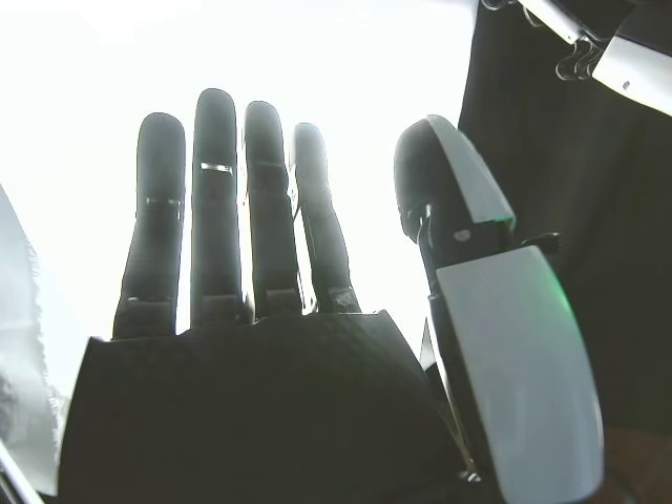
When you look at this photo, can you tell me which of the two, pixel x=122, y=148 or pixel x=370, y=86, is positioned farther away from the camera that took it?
pixel x=370, y=86

